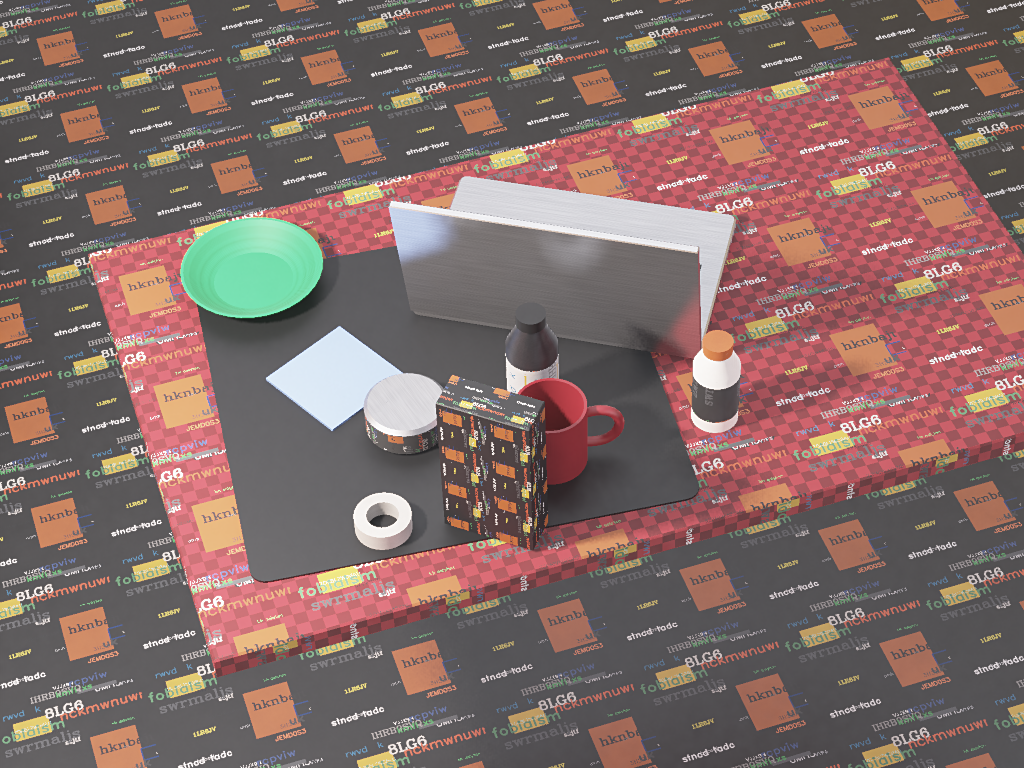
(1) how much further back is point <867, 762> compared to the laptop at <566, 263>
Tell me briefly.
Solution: Roughly 0.63 m farther from the camera.
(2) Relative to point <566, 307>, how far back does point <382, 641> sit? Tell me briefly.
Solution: Close to 0.71 m.
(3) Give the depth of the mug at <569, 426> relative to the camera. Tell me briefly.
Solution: The depth is 2.35 m.
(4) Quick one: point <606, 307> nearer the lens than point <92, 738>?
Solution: Yes
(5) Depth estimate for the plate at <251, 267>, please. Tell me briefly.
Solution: That's 2.62 m.
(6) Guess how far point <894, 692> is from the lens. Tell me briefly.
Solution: Roughly 3.12 m.
